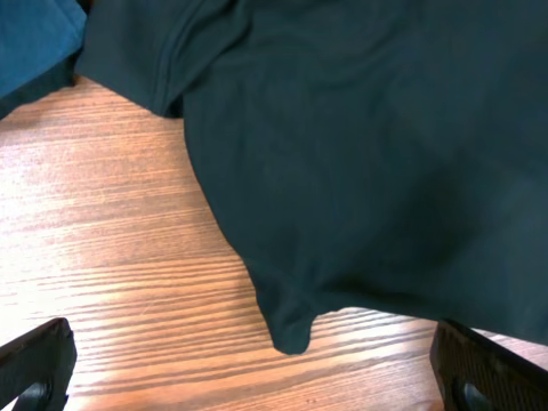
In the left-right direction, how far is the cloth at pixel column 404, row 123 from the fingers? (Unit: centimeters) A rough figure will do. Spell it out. Fourteen centimetres right
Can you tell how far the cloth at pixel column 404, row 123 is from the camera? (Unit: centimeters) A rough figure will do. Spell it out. Thirty-four centimetres
